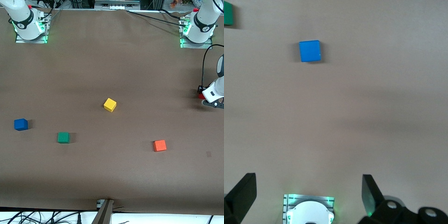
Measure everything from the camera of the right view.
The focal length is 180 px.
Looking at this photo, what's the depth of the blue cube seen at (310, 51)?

Roughly 45.2 cm

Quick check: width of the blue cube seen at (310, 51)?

Roughly 5.4 cm

